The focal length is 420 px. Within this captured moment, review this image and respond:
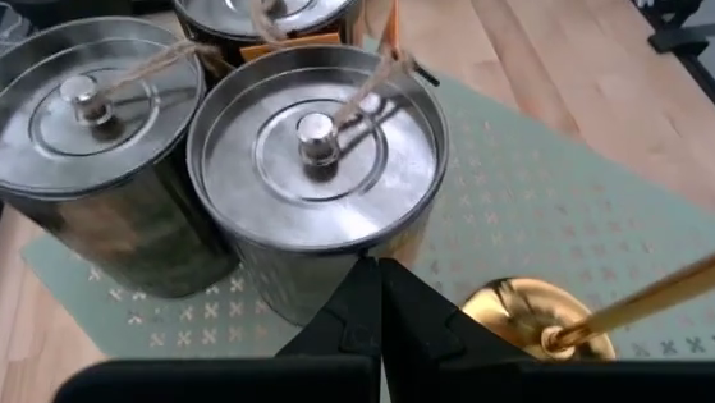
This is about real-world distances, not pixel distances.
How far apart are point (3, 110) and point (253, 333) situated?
0.120 meters

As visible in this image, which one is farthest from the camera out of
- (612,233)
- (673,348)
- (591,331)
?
(612,233)

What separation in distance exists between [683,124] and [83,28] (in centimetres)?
52.3

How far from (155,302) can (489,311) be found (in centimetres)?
14.7

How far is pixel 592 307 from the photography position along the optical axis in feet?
0.605

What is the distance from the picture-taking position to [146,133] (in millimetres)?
119

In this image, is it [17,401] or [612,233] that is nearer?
[612,233]

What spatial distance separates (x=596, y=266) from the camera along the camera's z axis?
19.4 cm

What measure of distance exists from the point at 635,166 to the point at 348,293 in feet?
1.400

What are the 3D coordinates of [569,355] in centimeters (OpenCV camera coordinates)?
(8.1, 5.9, 16.0)

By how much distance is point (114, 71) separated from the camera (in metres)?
0.134

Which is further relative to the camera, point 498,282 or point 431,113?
point 498,282

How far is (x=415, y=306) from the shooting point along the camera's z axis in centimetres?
7.6

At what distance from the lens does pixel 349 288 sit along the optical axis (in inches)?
3.35

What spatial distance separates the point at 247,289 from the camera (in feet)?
0.614

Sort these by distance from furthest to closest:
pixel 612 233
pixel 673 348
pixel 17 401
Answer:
pixel 17 401
pixel 612 233
pixel 673 348

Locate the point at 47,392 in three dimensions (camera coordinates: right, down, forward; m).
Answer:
(-0.236, 0.145, 0.300)

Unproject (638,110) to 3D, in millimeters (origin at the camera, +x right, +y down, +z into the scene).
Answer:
(296, -95, 445)

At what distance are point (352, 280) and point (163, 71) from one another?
9.6 cm

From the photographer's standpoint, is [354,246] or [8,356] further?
[8,356]

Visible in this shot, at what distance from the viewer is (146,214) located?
0.126 m

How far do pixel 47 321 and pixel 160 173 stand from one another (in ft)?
1.005

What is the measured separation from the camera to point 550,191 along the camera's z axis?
21.4cm
